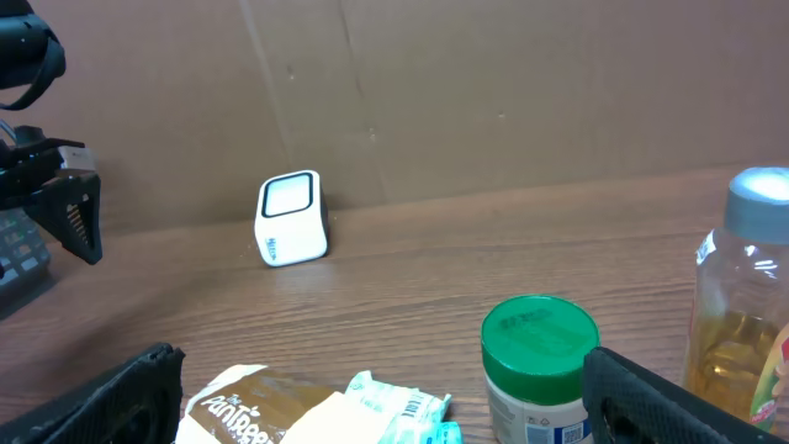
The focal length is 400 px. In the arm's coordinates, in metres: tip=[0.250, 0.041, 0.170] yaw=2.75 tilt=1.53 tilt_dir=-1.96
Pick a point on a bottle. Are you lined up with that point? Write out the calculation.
Bottle: at (746, 307)
Where the gripper would land, going straight down: below the image
Gap right in the image: about 0.155 m
Gap up in the image: about 0.079 m
Image right, in the arm's axes = (cos(yaw), sin(yaw)) = (cos(2.75), sin(2.75)) = (-0.924, 0.382)
Image up, in the arm's axes = (-sin(yaw), cos(yaw)) = (-0.382, -0.924)
Move = gap right * image right + gap up * image up = 0.155 * (-0.924, 0.382) + 0.079 * (-0.382, -0.924) = (-0.173, -0.014) m
Goal = tip + move = (0.250, 0.041) + (-0.173, -0.014) = (0.077, 0.027) m
Length of the move = sqrt((-0.173)^2 + (-0.014)^2) = 0.174 m
Lined up (within 0.02 m)? 0.174 >= 0.02, so no
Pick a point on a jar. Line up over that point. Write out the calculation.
Jar: at (538, 369)
Where the gripper would land, going straight down: below the image
Gap right in the image: about 0.056 m
Gap up in the image: about 0.078 m
Image right, in the arm's axes = (cos(yaw), sin(yaw)) = (cos(2.75), sin(2.75)) = (-0.924, 0.382)
Image up, in the arm's axes = (-sin(yaw), cos(yaw)) = (-0.382, -0.924)
Move = gap right * image right + gap up * image up = 0.056 * (-0.924, 0.382) + 0.078 * (-0.382, -0.924) = (-0.082, -0.051) m
Goal = tip + move = (0.250, 0.041) + (-0.082, -0.051) = (0.168, -0.010) m
Length of the move = sqrt((-0.082)^2 + (-0.051)^2) = 0.097 m
Lined up before moving (within 0.02 m)? 0.097 >= 0.02, so no
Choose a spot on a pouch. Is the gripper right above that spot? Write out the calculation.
Pouch: at (265, 413)
Where the gripper would land, going straight down: below the image
Gap right in the image: about -0.101 m
Gap up in the image: about 0.092 m
Image right, in the arm's axes = (cos(yaw), sin(yaw)) = (cos(2.75), sin(2.75)) = (-0.924, 0.382)
Image up, in the arm's axes = (-sin(yaw), cos(yaw)) = (-0.382, -0.924)
Move = gap right * image right + gap up * image up = -0.101 * (-0.924, 0.382) + 0.092 * (-0.382, -0.924) = (0.058, -0.124) m
Goal = tip + move = (0.250, 0.041) + (0.058, -0.124) = (0.308, -0.083) m
Length of the move = sqrt(0.058^2 + (-0.124)^2) = 0.137 m
Lined up (within 0.02 m)? 0.137 >= 0.02, so no
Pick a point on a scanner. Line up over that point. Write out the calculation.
Scanner: at (292, 218)
Where the gripper would land, going straight down: below the image
Gap right in the image: about -0.157 m
Gap up in the image: about 0.395 m
Image right, in the arm's axes = (cos(yaw), sin(yaw)) = (cos(2.75), sin(2.75)) = (-0.924, 0.382)
Image up, in the arm's axes = (-sin(yaw), cos(yaw)) = (-0.382, -0.924)
Move = gap right * image right + gap up * image up = -0.157 * (-0.924, 0.382) + 0.395 * (-0.382, -0.924) = (-0.006, -0.425) m
Goal = tip + move = (0.250, 0.041) + (-0.006, -0.425) = (0.244, -0.384) m
Length of the move = sqrt((-0.006)^2 + (-0.425)^2) = 0.425 m
Lined up before moving (within 0.02 m)? 0.425 >= 0.02, so no
